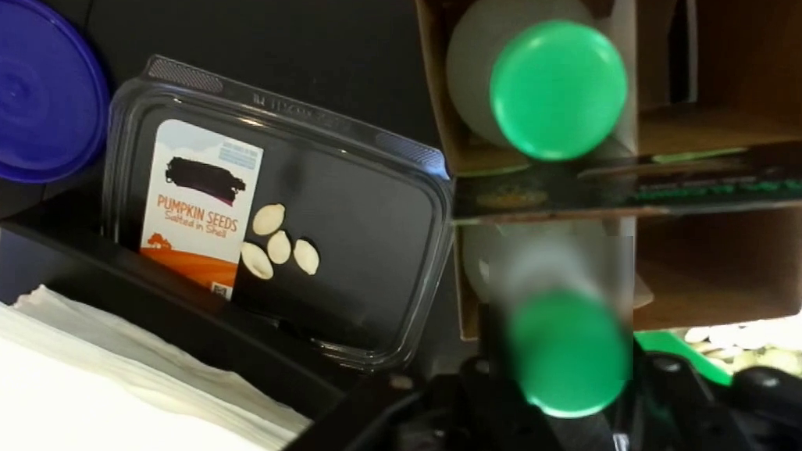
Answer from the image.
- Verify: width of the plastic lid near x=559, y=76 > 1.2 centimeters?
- Yes.
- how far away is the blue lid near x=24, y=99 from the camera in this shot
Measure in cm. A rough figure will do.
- 28 centimeters.
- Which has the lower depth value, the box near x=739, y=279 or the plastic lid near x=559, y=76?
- The plastic lid.
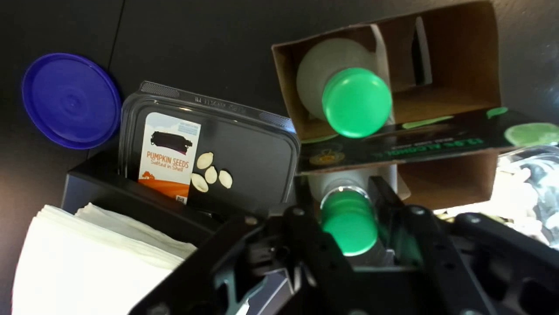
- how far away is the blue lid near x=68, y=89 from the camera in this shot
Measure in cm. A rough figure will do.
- 29 centimeters.
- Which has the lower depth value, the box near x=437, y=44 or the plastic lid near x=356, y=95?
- The plastic lid.
